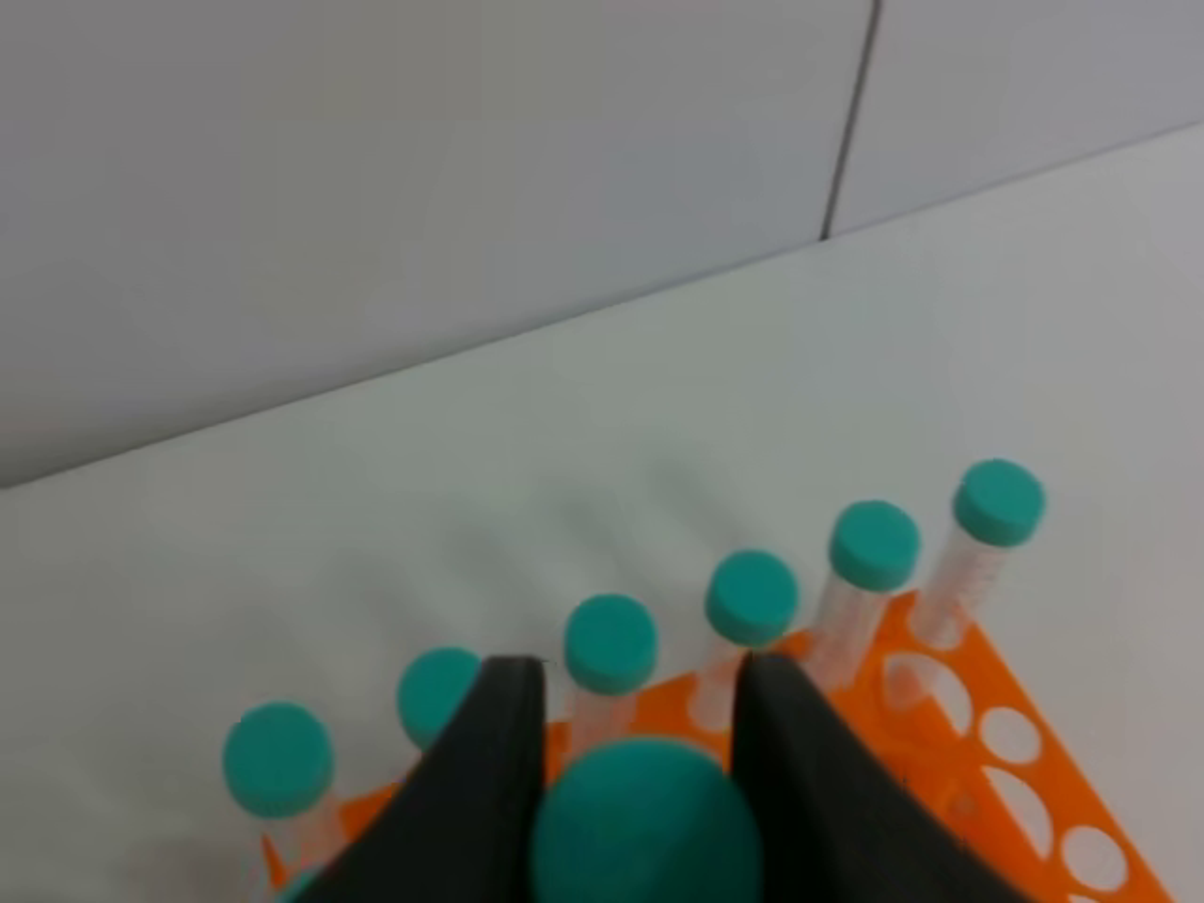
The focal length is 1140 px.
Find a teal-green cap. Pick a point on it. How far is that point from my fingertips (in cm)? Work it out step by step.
Where the fingertips would meet: at (643, 734), depth: about 12.4 cm
Teal-green cap: at (612, 631), depth: about 24.5 cm
Ahead = object depth - fingertip depth = 24.5 - 12.4 = 12.1 cm
Right of the fingertips: about -0.3 cm
Down from the fingertips: about 0.7 cm
Total distance = sqrt(ahead^2 + right^2 + down^2) = sqrt(12.1^2 + (-0.3)^2 + 0.7^2) = 12.1 cm
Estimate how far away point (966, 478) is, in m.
0.274
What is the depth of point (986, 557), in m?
0.279
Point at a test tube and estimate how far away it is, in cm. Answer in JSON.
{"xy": [755, 587], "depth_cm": 25.4}
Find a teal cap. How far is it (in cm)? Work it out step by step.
Location: (1001, 497)
Edges: (982, 542), (1016, 465)
Apparent size = sqrt((1016 - 982)^2 + (542 - 465)^2) = 84 px
Real size: about 2.1 cm
Distance = focal length * real size / apparent size = 1140 * 2.1 / 84 = 28.5 cm
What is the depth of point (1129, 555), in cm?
39.2
